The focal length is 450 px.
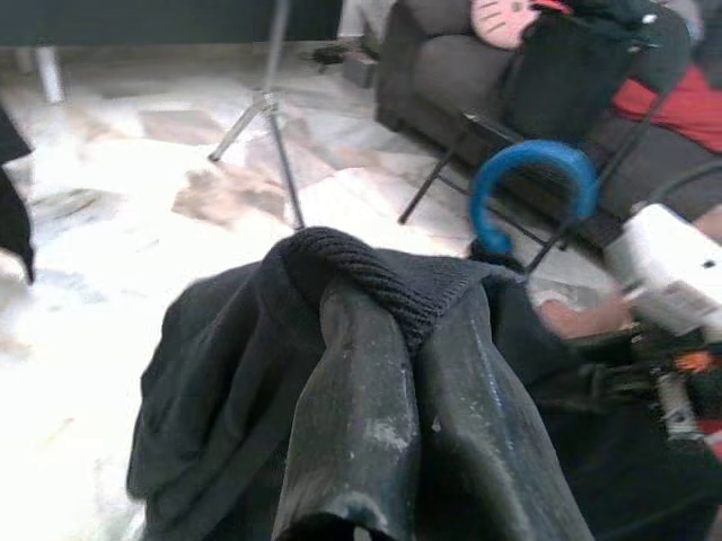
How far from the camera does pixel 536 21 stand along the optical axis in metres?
1.030

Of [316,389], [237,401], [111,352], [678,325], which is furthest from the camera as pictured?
[111,352]

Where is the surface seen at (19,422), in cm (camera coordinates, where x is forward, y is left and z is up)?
(72.4, 54.9, -24.0)

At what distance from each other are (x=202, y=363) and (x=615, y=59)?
1148 mm

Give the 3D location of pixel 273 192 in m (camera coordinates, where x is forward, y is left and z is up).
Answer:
(1.324, 0.254, 0.238)

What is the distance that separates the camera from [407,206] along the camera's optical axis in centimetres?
136.3

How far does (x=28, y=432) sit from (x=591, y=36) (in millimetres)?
1286

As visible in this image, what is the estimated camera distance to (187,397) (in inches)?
6.50

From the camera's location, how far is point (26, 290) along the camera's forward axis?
89.3 centimetres

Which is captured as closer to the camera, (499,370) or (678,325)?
(499,370)

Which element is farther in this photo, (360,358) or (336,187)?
(336,187)

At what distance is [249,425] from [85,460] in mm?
718

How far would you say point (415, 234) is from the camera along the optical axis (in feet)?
4.412

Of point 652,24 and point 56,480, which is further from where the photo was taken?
point 652,24

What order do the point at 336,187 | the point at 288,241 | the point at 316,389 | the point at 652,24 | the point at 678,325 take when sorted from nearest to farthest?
the point at 316,389, the point at 288,241, the point at 678,325, the point at 652,24, the point at 336,187

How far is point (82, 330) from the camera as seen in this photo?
2.825ft

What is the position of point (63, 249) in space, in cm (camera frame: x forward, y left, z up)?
(98.7, 65.3, 5.2)

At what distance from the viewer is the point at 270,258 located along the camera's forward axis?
0.115m

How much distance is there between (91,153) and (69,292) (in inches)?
20.93

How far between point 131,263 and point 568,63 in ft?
3.551

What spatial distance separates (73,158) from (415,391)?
143.9cm

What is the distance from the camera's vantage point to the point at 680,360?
21.0 cm

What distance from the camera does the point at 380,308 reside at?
0.071 m
